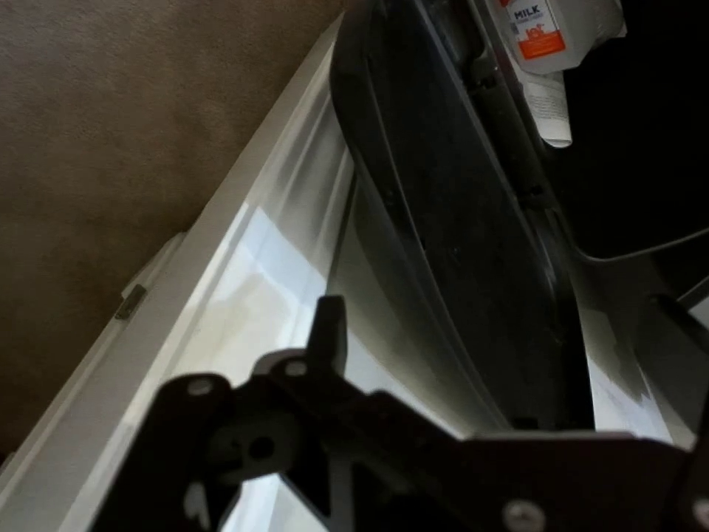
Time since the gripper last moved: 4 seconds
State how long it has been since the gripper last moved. 4 seconds
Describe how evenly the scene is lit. The lighting is uneven, with bright patches on the white surfaces and deep shadows elsewhere.
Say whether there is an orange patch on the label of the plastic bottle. Yes, there is.
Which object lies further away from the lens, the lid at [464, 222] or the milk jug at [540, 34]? The milk jug
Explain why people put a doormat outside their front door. It lets people wipe dirt and water off their shoes before going inside.
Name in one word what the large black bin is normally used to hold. Trash
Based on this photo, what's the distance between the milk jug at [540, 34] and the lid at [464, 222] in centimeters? ~44 cm
